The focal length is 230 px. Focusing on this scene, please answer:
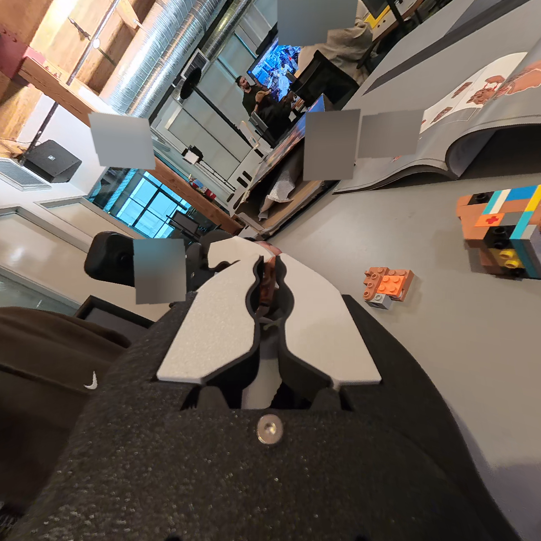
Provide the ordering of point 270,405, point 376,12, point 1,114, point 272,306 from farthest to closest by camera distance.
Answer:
point 1,114, point 376,12, point 272,306, point 270,405

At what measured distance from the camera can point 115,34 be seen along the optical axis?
349.3 centimetres

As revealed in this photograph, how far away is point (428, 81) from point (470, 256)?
0.35m

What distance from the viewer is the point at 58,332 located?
26.7 cm

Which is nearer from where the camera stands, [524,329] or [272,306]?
[524,329]

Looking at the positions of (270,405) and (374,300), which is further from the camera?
(270,405)

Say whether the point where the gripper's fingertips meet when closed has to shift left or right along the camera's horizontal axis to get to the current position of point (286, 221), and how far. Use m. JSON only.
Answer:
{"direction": "right", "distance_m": 0.032}

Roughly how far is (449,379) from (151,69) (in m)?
5.26

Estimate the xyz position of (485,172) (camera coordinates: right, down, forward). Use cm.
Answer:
(16.4, -7.5, 17.4)

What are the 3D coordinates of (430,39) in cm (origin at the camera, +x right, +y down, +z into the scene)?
(30.4, -43.9, 43.2)

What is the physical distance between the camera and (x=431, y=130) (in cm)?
22.5

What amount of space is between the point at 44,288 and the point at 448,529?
2.84 meters

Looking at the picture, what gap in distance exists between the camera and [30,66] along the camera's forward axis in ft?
6.85

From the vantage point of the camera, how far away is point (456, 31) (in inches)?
14.26

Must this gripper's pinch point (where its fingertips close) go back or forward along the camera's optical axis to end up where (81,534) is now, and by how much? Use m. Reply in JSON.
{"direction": "back", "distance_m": 0.108}

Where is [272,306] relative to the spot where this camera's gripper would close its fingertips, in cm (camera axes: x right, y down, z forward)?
(0.2, 4.8, 10.6)

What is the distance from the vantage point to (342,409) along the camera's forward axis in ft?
0.20

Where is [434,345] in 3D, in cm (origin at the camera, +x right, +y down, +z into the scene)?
(9.6, 4.4, 13.3)

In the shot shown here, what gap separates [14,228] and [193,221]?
1.78m

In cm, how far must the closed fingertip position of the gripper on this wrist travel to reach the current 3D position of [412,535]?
12.1

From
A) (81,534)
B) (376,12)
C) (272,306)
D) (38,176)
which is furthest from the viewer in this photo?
(38,176)

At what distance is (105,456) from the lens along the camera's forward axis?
1.90 inches

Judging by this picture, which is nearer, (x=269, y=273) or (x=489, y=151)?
(x=269, y=273)

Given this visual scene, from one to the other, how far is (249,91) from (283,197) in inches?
162.17

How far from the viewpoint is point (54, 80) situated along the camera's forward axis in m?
2.15

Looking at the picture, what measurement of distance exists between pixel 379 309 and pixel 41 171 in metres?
4.63

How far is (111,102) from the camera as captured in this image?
3.49 m
